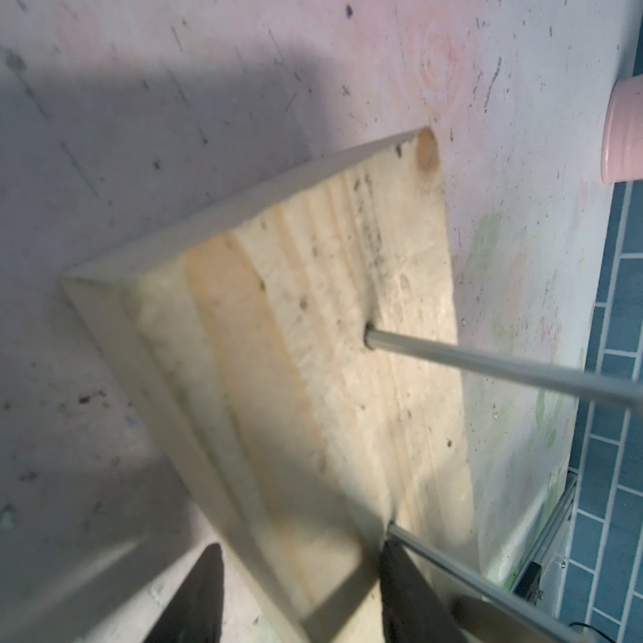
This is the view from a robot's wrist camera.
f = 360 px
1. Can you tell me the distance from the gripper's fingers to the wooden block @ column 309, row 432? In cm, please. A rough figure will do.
~4 centimeters
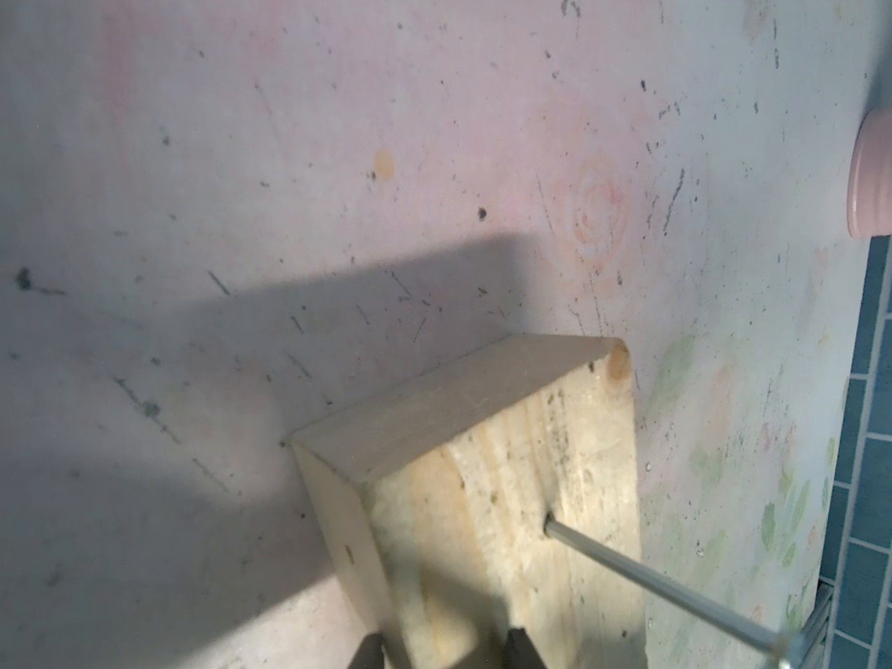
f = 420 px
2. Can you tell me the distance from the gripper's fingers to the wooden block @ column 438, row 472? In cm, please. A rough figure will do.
~4 centimeters
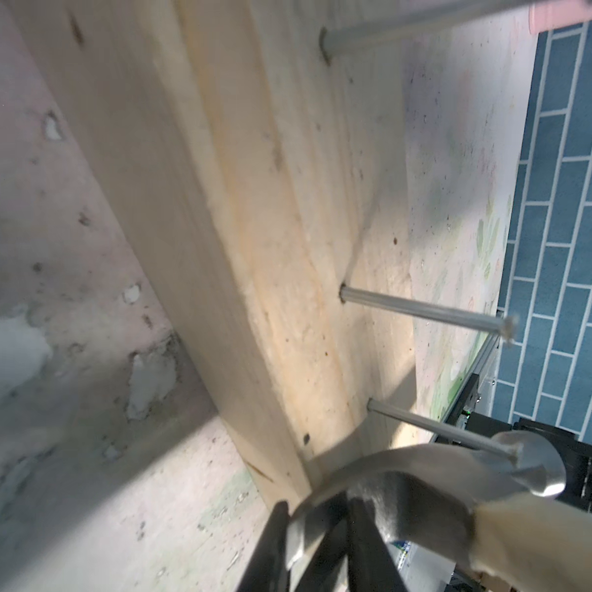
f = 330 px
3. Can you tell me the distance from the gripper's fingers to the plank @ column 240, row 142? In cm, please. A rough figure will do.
~9 centimeters
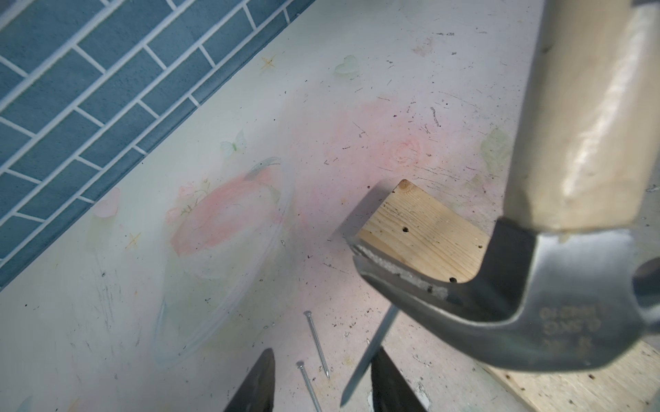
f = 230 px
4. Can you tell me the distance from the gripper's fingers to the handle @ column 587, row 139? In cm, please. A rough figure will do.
~10 centimeters
